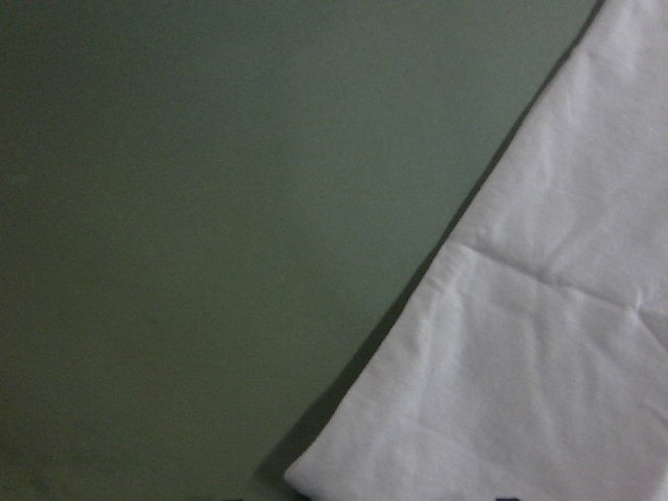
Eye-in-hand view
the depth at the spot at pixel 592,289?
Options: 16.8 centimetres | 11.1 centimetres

16.8 centimetres

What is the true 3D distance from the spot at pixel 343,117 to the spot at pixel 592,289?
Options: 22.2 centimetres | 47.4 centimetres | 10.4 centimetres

10.4 centimetres

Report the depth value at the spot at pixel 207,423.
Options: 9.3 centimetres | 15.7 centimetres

15.7 centimetres

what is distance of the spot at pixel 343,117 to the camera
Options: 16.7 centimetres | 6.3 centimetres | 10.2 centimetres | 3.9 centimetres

16.7 centimetres

